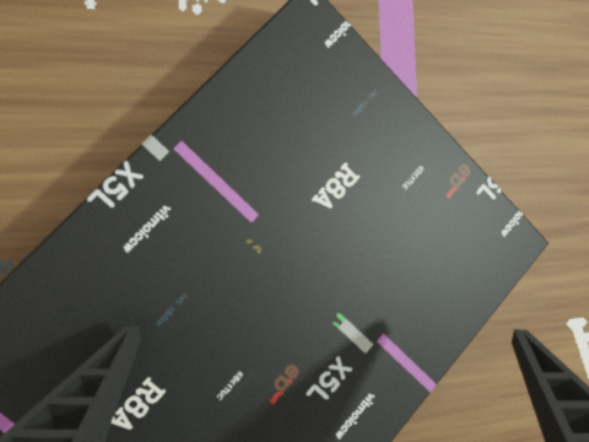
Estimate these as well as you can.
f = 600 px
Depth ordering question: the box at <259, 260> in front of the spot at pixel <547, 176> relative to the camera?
Yes
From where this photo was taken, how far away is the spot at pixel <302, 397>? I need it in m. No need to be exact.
0.18
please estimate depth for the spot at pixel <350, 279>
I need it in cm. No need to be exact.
18
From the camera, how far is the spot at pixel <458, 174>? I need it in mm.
189
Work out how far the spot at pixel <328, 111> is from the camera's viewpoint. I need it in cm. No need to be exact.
18
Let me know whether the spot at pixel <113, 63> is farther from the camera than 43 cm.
No
